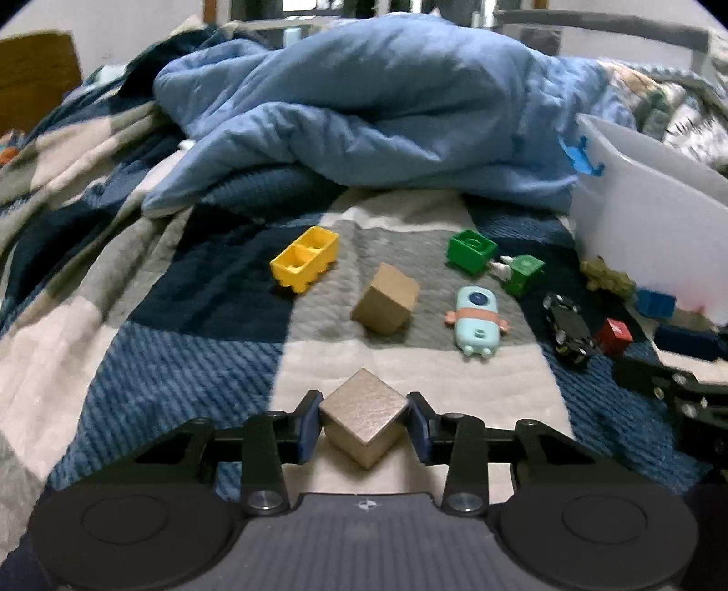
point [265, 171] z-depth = 29.6 centimeters.
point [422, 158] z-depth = 29.2 centimeters.
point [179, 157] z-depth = 33.6 centimeters.
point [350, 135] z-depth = 29.5 centimeters.
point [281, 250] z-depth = 27.5 centimeters.
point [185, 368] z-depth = 17.8 centimeters.
